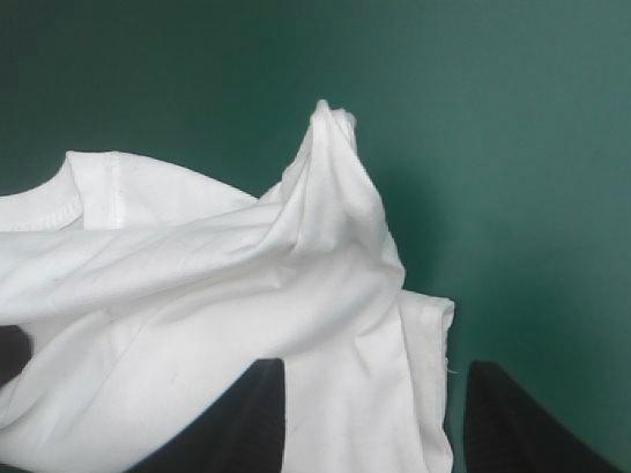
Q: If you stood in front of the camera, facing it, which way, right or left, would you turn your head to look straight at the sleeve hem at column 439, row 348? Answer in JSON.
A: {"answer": "left"}
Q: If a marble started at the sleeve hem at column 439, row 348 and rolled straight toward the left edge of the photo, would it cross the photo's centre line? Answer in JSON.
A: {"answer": "yes"}
